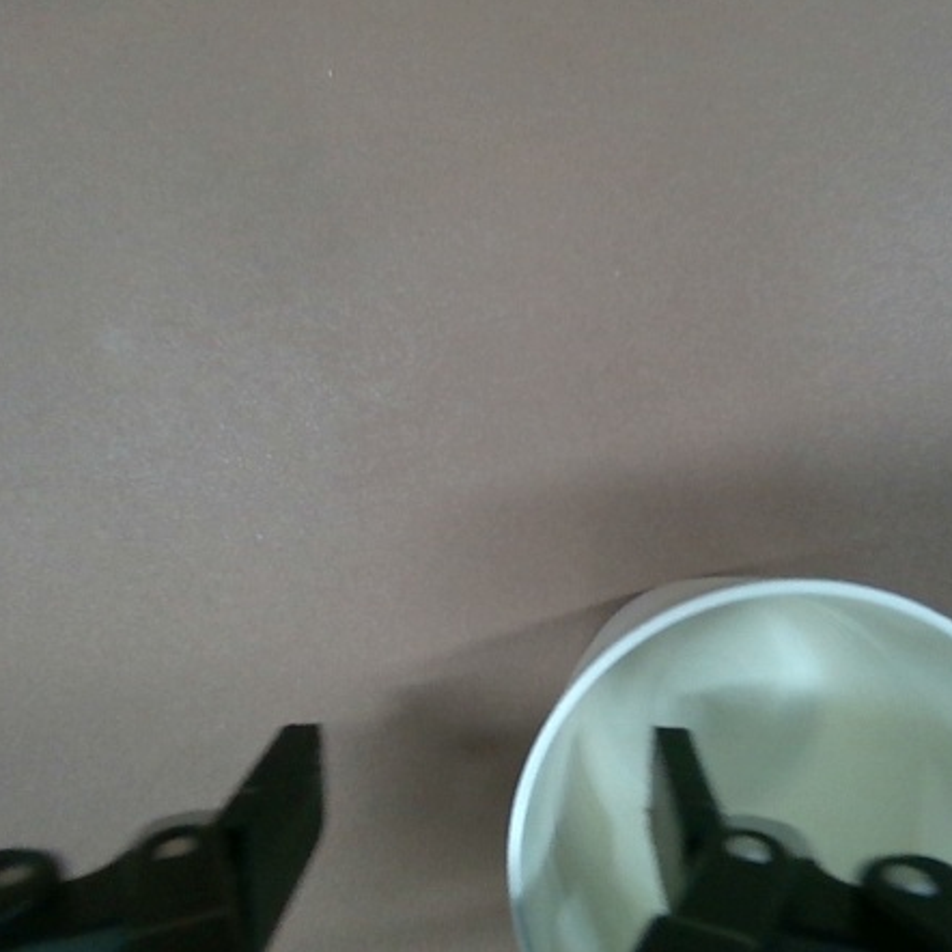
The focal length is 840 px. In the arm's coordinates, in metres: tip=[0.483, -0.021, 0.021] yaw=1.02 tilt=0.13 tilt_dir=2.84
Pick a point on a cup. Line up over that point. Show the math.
Cup: at (847, 716)
Spot straight below the gripper: (497, 750)
Error right in the image: about 0.078 m
Error up in the image: about 0.008 m
Image right, in the arm's axes = (cos(yaw), sin(yaw)) = (cos(1.02), sin(1.02)) = (0.523, 0.852)
Image up, in the arm's axes = (-sin(yaw), cos(yaw)) = (-0.852, 0.523)
Move = error right * image right + error up * image up = 0.078 * (0.523, 0.852) + 0.008 * (-0.852, 0.523) = (0.034, 0.071) m
Goal = tip + move = (0.483, -0.021) + (0.034, 0.071) = (0.517, 0.050) m
Length of the move = sqrt(0.034^2 + 0.071^2) = 0.079 m
Lined up before the move (within 0.02 m)? 0.079 >= 0.02, so no
